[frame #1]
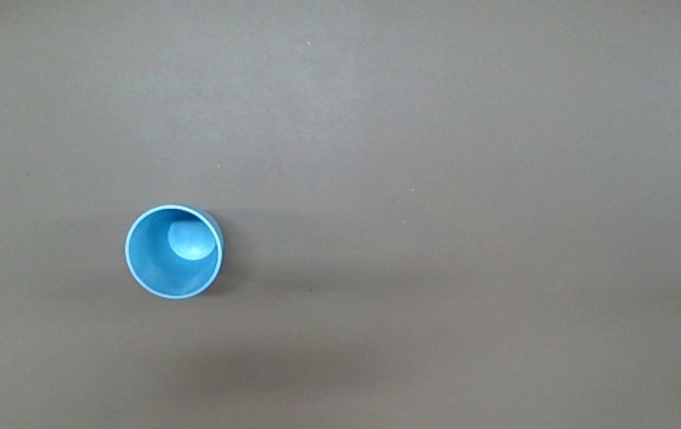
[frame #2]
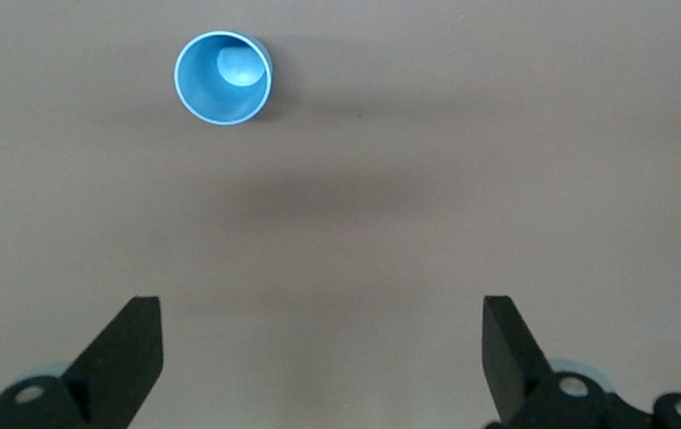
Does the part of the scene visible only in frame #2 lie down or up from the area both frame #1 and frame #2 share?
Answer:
down
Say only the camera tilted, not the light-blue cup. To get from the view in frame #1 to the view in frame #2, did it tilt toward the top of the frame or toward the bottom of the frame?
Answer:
toward the bottom of the frame
